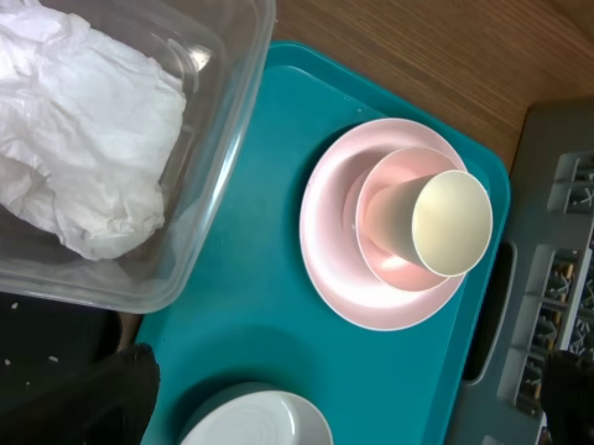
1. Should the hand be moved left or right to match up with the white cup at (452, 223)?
Right
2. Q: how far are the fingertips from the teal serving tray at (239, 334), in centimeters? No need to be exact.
Approx. 24 cm
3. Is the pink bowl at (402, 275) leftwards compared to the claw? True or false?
False
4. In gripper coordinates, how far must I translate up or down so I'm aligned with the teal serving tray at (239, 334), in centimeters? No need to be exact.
14 cm down
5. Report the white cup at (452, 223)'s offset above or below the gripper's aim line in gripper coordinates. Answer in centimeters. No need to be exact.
6 cm down
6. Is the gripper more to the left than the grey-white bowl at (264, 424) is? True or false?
False
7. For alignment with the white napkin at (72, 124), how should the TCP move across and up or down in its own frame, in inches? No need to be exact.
6 in to the left / 1 in up
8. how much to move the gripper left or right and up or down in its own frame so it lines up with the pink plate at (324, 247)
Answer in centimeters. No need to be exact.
2 cm to the left / 9 cm down
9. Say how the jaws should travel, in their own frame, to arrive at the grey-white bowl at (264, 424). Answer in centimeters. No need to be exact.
7 cm to the left / 22 cm down / 15 cm forward
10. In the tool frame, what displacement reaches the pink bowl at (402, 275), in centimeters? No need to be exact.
4 cm to the right / 11 cm down / 21 cm forward
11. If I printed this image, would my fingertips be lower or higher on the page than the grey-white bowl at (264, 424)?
Higher
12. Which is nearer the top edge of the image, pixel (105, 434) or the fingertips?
The fingertips
